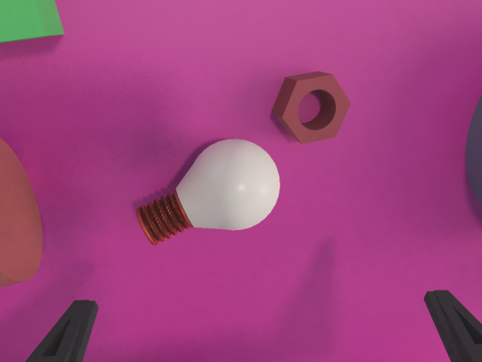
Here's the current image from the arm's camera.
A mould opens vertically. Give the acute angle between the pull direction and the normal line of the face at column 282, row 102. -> Around 90°
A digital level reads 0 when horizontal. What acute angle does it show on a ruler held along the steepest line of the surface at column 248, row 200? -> Around 4°
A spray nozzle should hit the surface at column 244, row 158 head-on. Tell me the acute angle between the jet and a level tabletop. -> Around 37°
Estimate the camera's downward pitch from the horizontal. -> Around 65°
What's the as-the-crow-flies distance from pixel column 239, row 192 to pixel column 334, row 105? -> Around 5.6 cm
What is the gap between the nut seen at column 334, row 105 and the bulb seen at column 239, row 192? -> Around 1.4 cm
